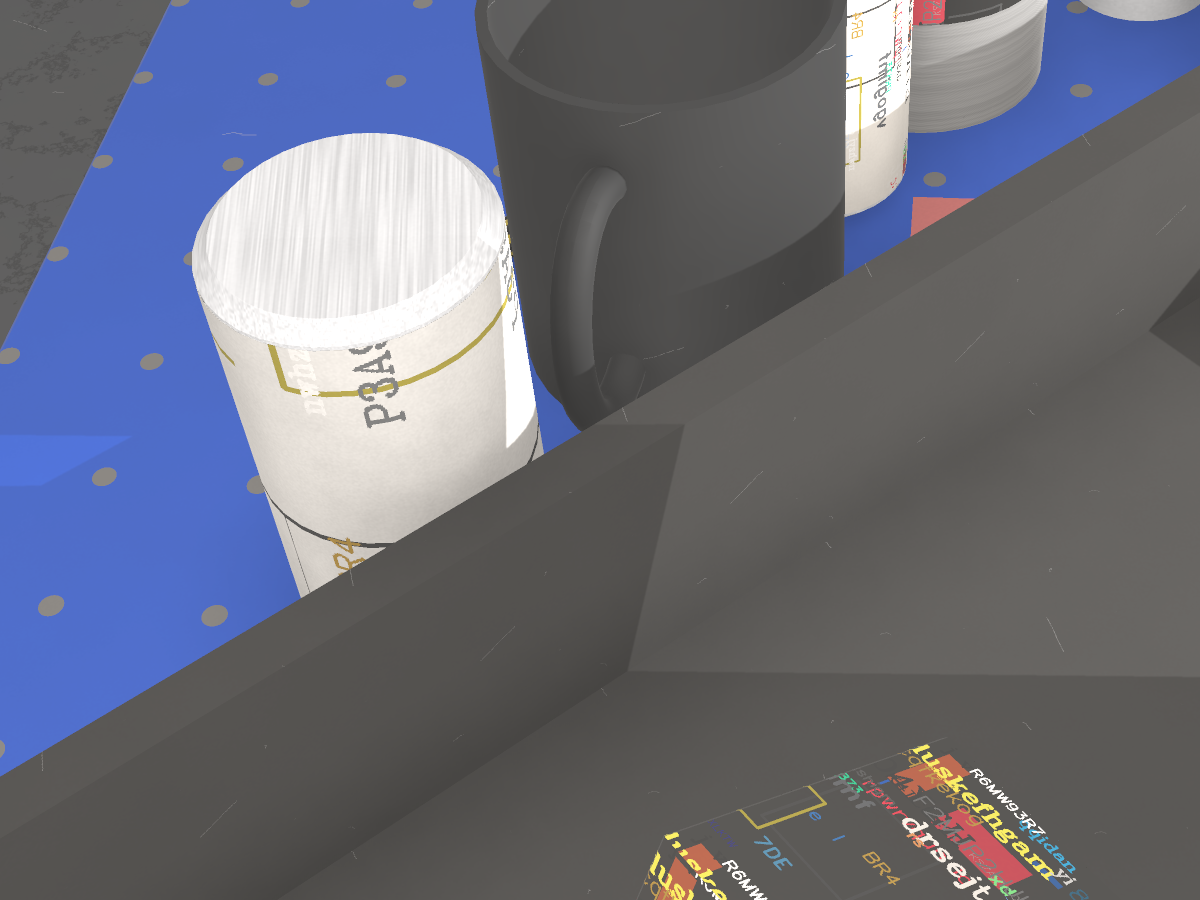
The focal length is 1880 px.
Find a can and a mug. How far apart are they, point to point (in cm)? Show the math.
Can: pixel (367, 340), depth ~ 37.1 cm
Mug: pixel (663, 177), depth ~ 43.8 cm
Offset in the image plane ~ 7.4 cm
Depth offset = 43.8 - 37.1 = 6.7 cm
Straight-line distance = sqrt(offset in the image plane**2 + depth offset**2) = sqrt(7.4**2 + 6.7**2) = 10.0 cm
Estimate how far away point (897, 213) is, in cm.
55.9
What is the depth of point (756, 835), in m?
0.32
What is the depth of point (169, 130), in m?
0.62
